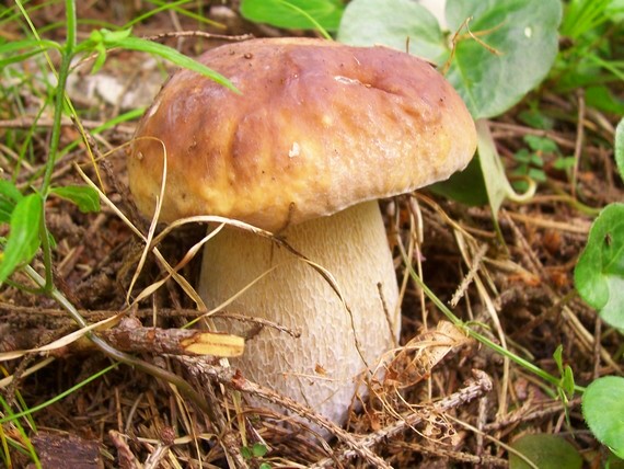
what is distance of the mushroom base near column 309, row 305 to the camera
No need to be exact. 33 centimetres.
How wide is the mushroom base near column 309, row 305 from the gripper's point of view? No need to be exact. 7 centimetres.
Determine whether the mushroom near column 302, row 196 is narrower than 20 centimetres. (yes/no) Yes.
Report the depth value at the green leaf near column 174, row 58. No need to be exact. 25 centimetres.
